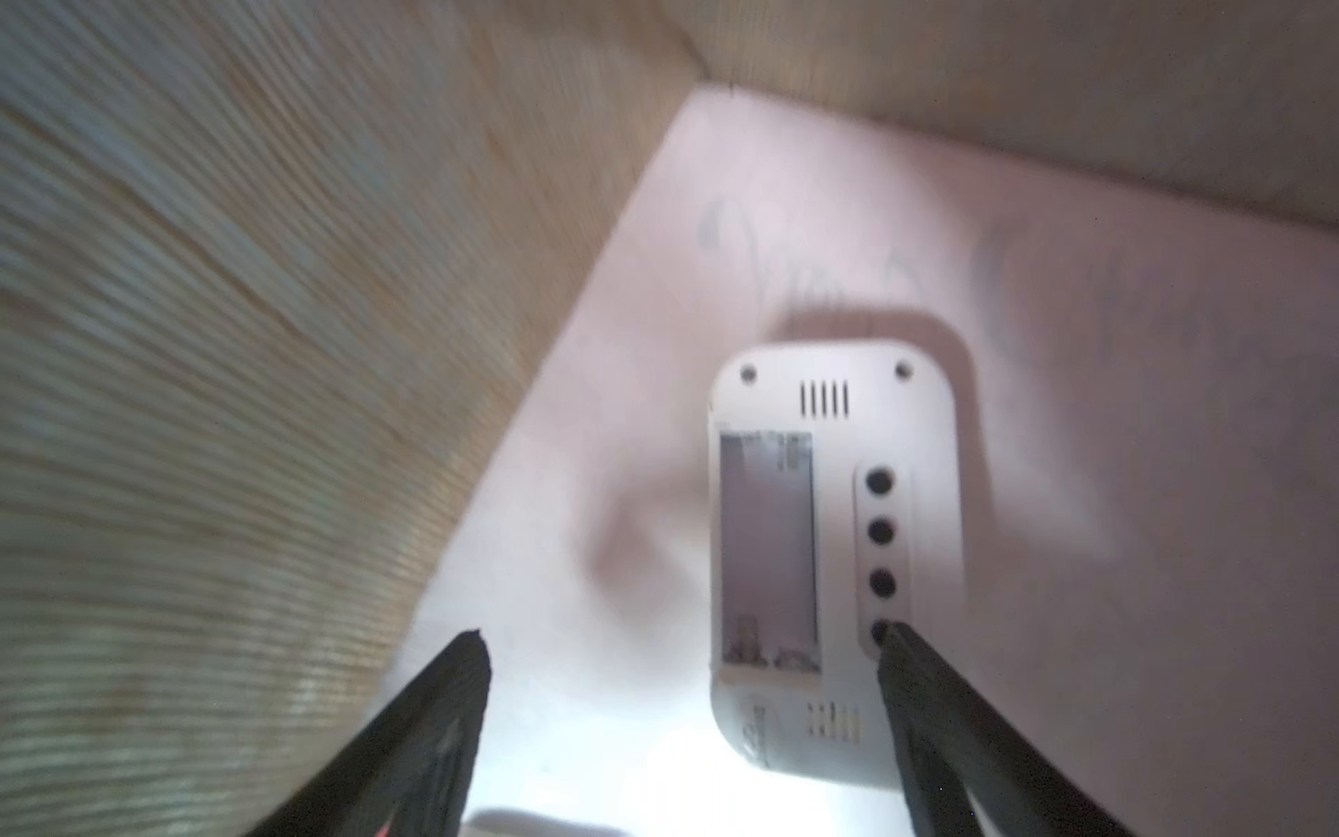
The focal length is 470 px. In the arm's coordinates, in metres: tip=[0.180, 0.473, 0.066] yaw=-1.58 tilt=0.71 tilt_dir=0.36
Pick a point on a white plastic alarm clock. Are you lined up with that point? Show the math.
White plastic alarm clock: at (830, 420)
Going straight down, the gripper lands at: (713, 625)
Error right in the picture ≈ 0.035 m
Error up in the picture ≈ 0.051 m
Picture right, in the arm's axes = (cos(yaw), sin(yaw)) = (cos(-1.58), sin(-1.58)) = (-0.009, -1.000)
Picture up, in the arm's axes = (-sin(yaw), cos(yaw)) = (1.000, -0.009)
Move = error right × picture right + error up × picture up = 0.035 × (-0.009, -1.000) + 0.051 × (1.000, -0.009) = (0.051, -0.035) m
New position = tip + move = (0.180, 0.473) + (0.051, -0.035) = (0.231, 0.438) m
Distance to move = √(0.051² + (-0.035)²) = 0.062 m
Lined up (within 0.02 m)? 0.062 ≥ 0.02, so no
